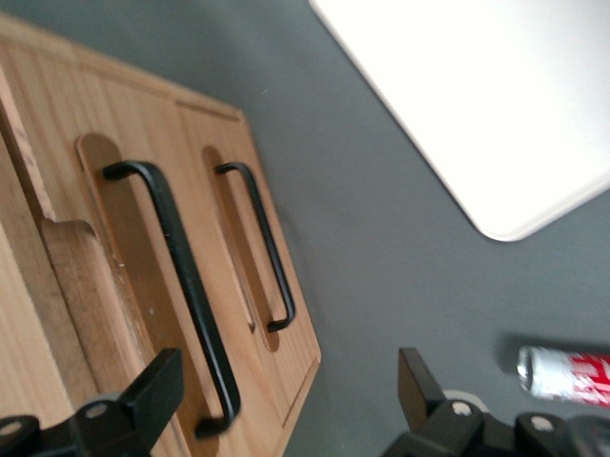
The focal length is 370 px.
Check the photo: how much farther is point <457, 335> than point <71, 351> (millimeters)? I'd say 295 mm.
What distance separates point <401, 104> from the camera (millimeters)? I'd estimate 416 mm.
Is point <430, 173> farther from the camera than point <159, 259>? yes
